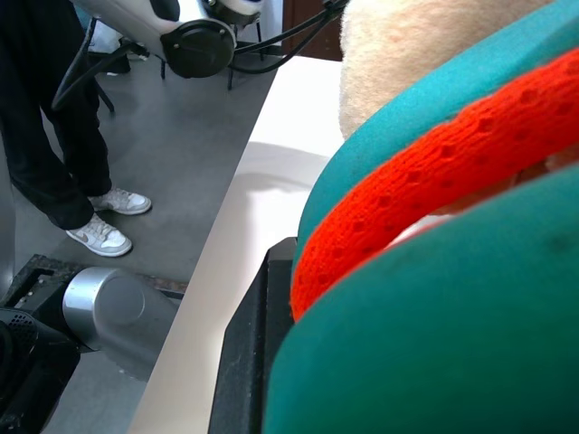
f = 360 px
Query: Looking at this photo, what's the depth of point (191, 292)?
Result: 32.1 centimeters
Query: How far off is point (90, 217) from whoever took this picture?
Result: 102.4 centimeters
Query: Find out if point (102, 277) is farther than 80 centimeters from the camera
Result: no
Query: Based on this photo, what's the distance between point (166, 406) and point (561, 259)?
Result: 26.7 centimeters
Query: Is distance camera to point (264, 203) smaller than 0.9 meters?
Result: yes
